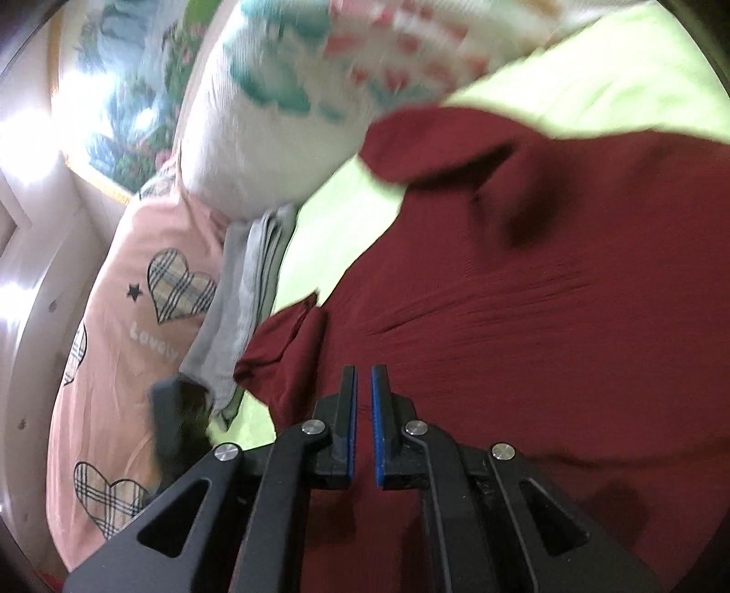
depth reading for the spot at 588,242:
14 cm
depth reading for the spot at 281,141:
46 cm
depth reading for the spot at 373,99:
36 cm
